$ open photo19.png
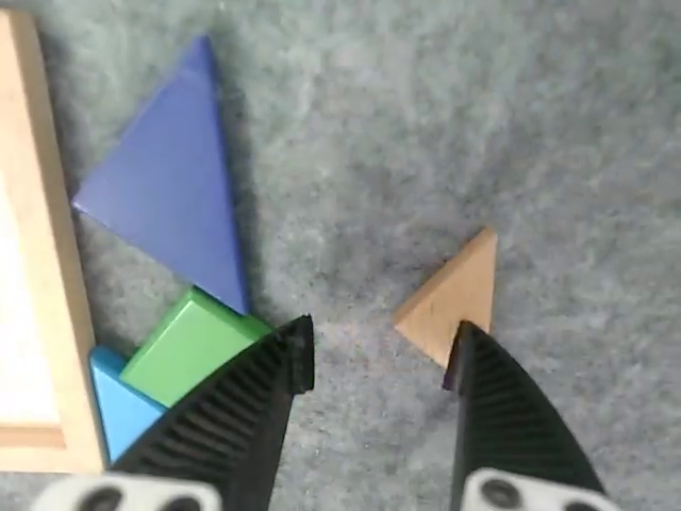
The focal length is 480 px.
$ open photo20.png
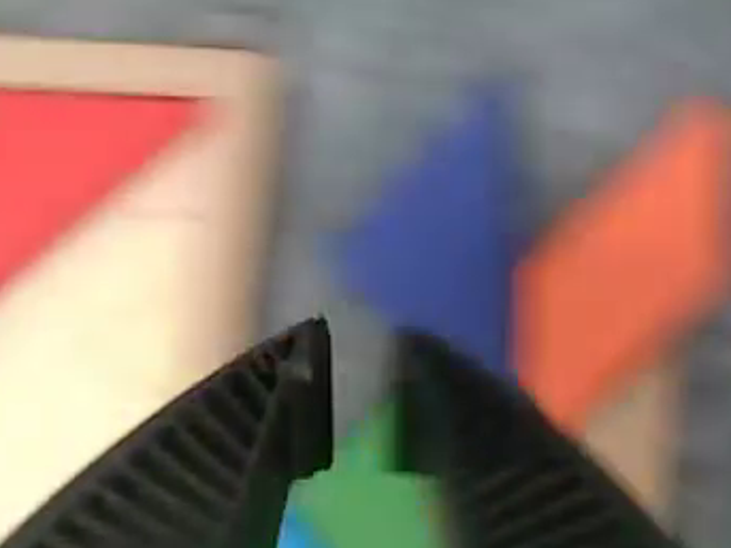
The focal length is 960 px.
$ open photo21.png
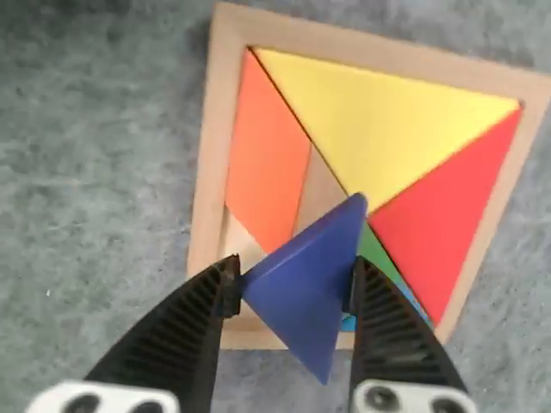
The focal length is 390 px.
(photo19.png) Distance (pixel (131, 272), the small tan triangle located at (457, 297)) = 0.084 meters
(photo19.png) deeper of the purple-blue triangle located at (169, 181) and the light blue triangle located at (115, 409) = The light blue triangle
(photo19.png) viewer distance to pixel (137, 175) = 0.105 meters
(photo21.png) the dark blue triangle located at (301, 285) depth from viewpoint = 0.119 meters
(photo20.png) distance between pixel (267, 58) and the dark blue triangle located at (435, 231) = 0.048 meters
